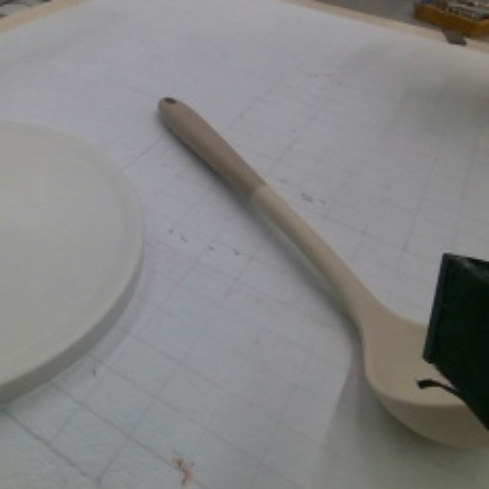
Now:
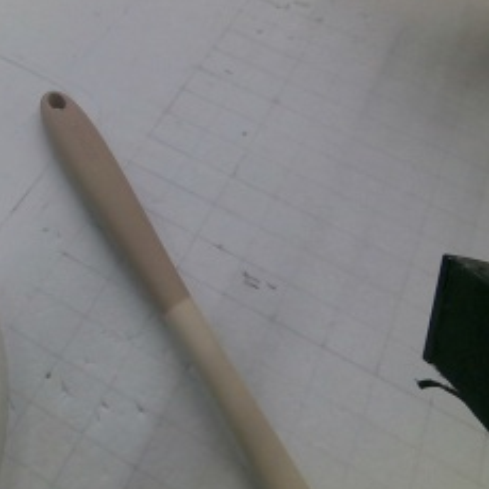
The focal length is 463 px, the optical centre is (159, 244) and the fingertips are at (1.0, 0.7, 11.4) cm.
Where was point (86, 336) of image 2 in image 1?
[195, 215]
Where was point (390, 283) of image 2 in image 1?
[408, 207]
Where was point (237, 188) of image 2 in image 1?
[292, 154]
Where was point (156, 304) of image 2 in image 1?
[244, 192]
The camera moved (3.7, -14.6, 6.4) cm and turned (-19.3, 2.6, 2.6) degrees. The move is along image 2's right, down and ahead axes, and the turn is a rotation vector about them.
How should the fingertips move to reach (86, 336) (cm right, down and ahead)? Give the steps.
Match in image 1: (195, 215)
Lens distortion: small
With the camera's turn undone = (195, 215) rotated by (19.3, -2.6, -2.6) degrees = (171, 48)
Shift in y = 48 − 336 = -288 px
Pixels from centre = 48 − 244 = -196 px
Depth = (focal length × move down − pixels from centre × move ahead) / shift = (463 × (-14.6) − (-196) × 6.4) / (-288) = (-6759.8 − (-1254.4)) / (-288) = -5505.4 / (-288) = 19.1 cm
Right of the camera = (x − centre x) × depth / focal length = (86 − 159) × 19.1 / 463 = -3.0 cm
Down from the camera = (y − centre y) × depth / focal length = (336 − 244) × 19.1 / 463 = 3.8 cm
Offset = (right, down, depth) − fingertips = (-3.0, 3.8, 19.1) − (1.0, 0.7, 11.4) = (-4.0, 3.1, 7.7) cm
Is that point where the fingertips would close? no
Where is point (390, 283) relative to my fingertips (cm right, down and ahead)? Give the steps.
Match in image 1: (408, 207)
Lens distortion: small
With the camera's turn undone = (408, 207) rotated by (19.3, -2.6, -2.6) degrees = (397, 30)
Shift in y = 30 − 283 = -253 px
Pixels from centre = 30 − 244 = -214 px
Depth = (focal length × move down − pixels from centre × move ahead) / shift = (463 × (-14.6) − (-214) × 6.4) / (-253) = (-6759.8 − (-1369.6)) / (-253) = -5390.2 / (-253) = 21.3 cm
Right of the camera = (x − centre x) × depth / focal length = (390 − 159) × 21.3 / 463 = 10.6 cm
Down from the camera = (y − centre y) × depth / focal length = (283 − 244) × 21.3 / 463 = 1.8 cm
Offset = (right, down, depth) − fingertips = (10.6, 1.8, 21.3) − (1.0, 0.7, 11.4) = (9.6, 1.1, 9.9) cm
Is that point where the fingertips would close? no
